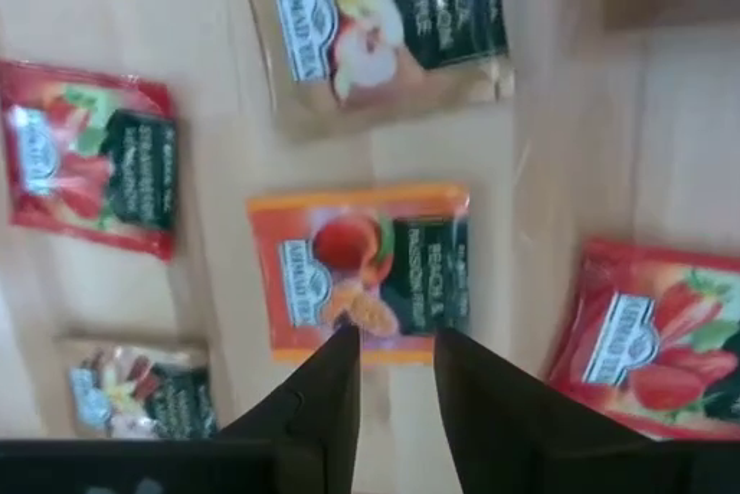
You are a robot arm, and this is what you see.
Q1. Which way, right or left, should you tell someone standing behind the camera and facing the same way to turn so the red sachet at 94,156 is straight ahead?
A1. left

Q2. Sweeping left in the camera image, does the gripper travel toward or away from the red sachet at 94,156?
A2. toward

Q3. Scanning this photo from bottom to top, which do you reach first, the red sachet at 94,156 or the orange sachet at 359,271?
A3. the orange sachet

